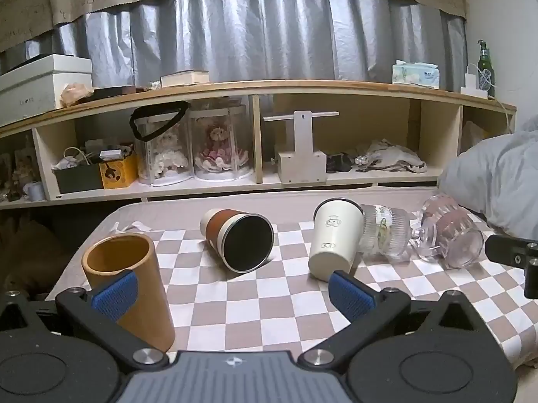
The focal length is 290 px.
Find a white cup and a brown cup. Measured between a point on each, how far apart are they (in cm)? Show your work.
White cup: pixel (336, 241), depth: about 35.4 cm
Brown cup: pixel (238, 238), depth: about 39.8 cm
Gap in the image plane: about 12.5 cm
Depth gap = 39.8 - 35.4 = 4.4 cm
Distance = sqrt(gap in the image plane^2 + depth gap^2) = sqrt(12.5^2 + 4.4^2) = 13.3 cm
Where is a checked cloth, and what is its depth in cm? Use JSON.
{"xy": [253, 306], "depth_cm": 34.0}
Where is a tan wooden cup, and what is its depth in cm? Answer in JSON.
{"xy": [150, 299], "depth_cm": 24.9}
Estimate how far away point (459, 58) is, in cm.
91.1
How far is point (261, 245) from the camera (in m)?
0.414
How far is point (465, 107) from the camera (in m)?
0.907
